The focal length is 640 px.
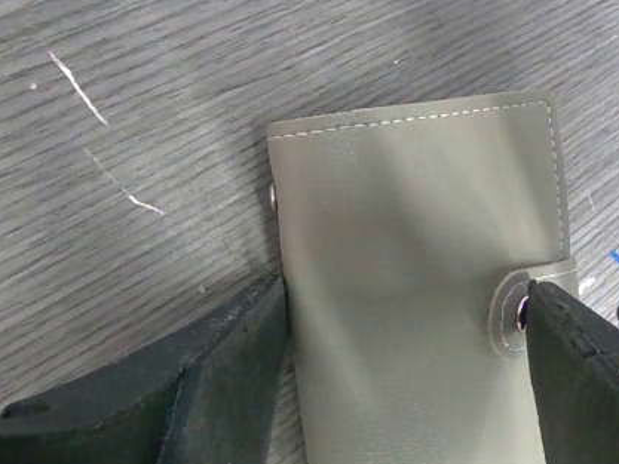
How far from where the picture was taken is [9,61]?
0.132 metres

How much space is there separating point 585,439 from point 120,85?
11.2 centimetres

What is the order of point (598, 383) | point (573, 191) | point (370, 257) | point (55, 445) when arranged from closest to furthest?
point (55, 445) → point (598, 383) → point (370, 257) → point (573, 191)

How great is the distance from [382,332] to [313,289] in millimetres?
18

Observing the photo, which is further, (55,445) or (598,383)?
(598,383)

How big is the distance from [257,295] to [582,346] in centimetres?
6.7

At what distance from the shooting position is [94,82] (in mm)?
138

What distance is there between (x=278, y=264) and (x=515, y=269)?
5.7 centimetres

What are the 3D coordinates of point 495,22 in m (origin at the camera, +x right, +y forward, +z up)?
(0.053, 0.176, 0.060)

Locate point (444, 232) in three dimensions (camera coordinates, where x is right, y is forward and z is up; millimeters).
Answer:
(31, 143, 0)

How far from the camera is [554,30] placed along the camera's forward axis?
185 mm

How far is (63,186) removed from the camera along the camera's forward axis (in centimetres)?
13.7

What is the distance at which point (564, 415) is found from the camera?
104mm

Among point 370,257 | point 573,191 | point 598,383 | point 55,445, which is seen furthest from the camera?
point 573,191

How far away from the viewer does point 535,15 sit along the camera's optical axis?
182 mm

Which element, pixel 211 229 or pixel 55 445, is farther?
pixel 211 229

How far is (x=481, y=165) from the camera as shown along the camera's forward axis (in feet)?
0.475

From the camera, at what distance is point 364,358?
143mm

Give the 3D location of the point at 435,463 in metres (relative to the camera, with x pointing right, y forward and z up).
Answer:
(0.030, 0.148, -0.054)

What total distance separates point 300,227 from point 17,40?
0.065 m

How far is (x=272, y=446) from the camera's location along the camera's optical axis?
6.18 inches

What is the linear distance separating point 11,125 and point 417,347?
0.095m
